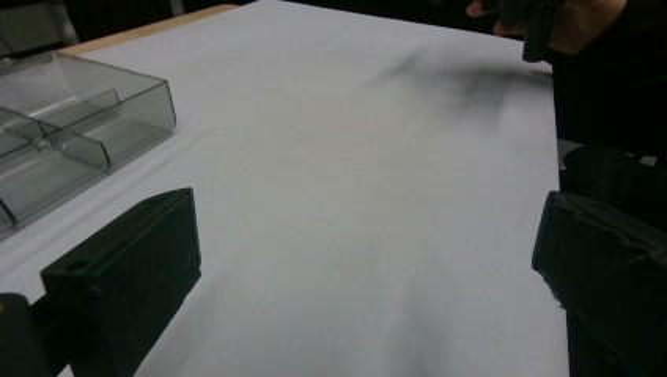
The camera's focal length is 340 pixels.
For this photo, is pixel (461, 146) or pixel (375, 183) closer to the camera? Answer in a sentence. Pretty sure it's pixel (375, 183).
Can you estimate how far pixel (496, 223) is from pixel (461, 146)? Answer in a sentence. My estimate is 89mm.
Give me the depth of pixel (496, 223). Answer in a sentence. I'd estimate 215mm.
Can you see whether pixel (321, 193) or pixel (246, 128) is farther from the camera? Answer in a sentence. Pixel (246, 128) is the farther one.
